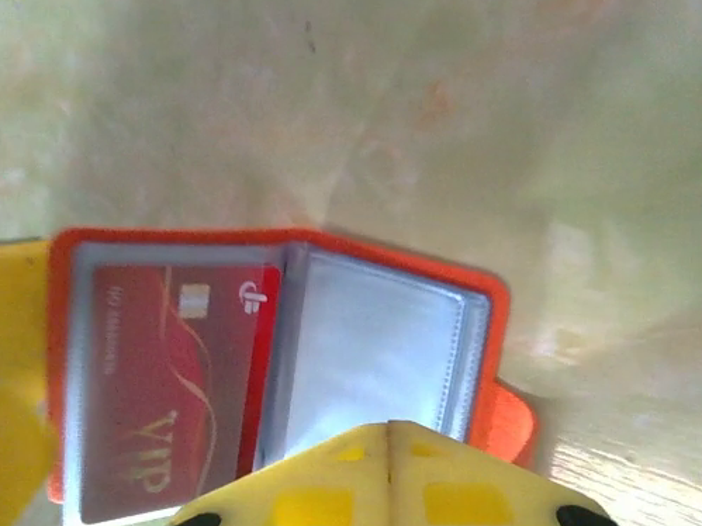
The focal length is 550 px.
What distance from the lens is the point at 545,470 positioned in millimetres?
155

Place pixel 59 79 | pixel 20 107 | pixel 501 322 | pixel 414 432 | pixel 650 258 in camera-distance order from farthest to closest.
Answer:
1. pixel 20 107
2. pixel 59 79
3. pixel 501 322
4. pixel 650 258
5. pixel 414 432

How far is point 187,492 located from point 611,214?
161mm

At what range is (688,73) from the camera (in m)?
0.12

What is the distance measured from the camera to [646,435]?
0.454 ft

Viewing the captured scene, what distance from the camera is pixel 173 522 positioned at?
6.6 cm

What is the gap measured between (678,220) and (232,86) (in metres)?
0.15

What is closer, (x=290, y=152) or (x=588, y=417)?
(x=588, y=417)

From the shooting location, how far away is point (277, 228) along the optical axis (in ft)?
0.65

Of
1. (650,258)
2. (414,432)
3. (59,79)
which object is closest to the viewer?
(414,432)

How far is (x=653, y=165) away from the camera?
129 mm

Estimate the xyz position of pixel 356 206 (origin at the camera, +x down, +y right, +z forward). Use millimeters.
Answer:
(-19, 2, 179)

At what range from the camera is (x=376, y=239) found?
17.7 centimetres

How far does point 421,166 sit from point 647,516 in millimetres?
113

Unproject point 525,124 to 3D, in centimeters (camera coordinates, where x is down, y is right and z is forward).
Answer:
(-3.8, 4.7, 14.5)

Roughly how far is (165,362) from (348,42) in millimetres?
115

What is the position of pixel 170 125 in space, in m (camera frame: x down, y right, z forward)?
(-0.056, -0.073, 0.224)

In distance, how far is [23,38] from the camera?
27.8 centimetres

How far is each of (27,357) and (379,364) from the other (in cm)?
9.9

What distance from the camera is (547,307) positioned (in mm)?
148

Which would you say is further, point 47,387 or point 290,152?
point 290,152

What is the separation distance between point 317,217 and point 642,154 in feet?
0.34

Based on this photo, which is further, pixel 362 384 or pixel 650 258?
pixel 362 384
